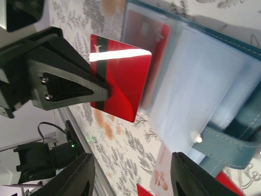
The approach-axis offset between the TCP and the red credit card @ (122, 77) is 8 cm.
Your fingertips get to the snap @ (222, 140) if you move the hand 6 cm to the right, 0 cm up and 2 cm forward.
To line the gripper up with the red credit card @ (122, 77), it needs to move 1 cm to the left.
